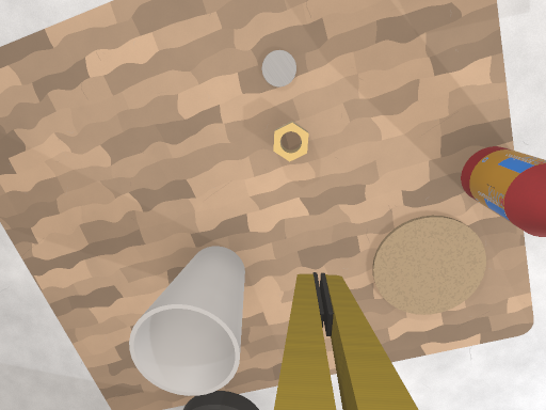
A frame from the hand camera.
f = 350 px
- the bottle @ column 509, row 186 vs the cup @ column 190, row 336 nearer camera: The bottle.
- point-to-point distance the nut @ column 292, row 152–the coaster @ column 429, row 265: 15cm.
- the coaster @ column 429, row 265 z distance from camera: 30cm.
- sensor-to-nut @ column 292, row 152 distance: 27cm.
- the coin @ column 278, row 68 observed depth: 26cm.
